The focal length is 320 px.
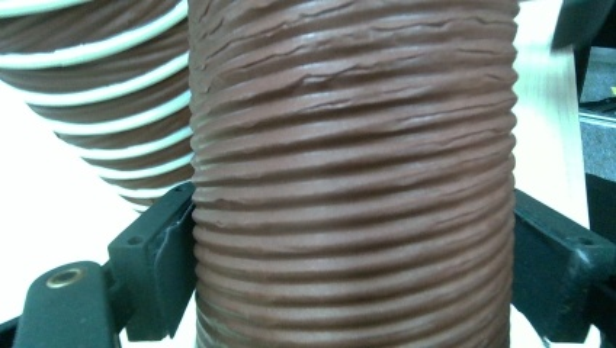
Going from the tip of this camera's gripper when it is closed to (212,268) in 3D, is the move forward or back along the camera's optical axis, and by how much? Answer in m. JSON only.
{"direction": "back", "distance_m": 0.047}

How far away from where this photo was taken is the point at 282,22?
0.05m

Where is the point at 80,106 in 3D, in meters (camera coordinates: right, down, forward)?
(-0.078, -0.023, 0.107)

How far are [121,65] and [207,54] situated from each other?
56 mm

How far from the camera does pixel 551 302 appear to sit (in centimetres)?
6.3

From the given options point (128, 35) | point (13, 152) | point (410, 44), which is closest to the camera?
point (410, 44)

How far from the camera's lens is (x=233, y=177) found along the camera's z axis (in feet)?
0.20

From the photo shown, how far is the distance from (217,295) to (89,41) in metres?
0.08

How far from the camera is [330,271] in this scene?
54mm

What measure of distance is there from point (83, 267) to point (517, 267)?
0.09 meters

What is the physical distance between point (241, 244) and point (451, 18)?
0.05 m

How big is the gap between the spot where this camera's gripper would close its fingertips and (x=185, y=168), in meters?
0.07

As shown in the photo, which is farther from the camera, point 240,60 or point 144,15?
point 144,15

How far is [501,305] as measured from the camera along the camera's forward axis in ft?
0.21

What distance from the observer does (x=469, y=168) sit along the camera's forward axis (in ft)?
0.19

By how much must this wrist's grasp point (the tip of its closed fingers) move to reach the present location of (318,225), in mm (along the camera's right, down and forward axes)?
(-8, 1, -60)

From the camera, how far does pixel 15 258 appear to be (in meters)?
0.18

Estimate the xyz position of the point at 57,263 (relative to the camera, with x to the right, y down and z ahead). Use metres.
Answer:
(-0.142, 0.050, 0.177)

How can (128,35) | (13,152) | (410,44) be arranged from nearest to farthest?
(410,44)
(128,35)
(13,152)

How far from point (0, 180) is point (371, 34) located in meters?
0.28

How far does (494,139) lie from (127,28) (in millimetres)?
105

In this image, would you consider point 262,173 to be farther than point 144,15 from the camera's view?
No

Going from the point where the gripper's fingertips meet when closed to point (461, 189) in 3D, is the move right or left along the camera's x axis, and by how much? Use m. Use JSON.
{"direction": "right", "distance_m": 0.018}

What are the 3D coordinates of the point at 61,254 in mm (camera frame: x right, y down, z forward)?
(-142, 46, 180)

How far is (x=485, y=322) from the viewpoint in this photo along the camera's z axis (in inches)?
2.38

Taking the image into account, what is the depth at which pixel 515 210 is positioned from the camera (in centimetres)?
7.1

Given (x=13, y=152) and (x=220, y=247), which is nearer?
(x=220, y=247)
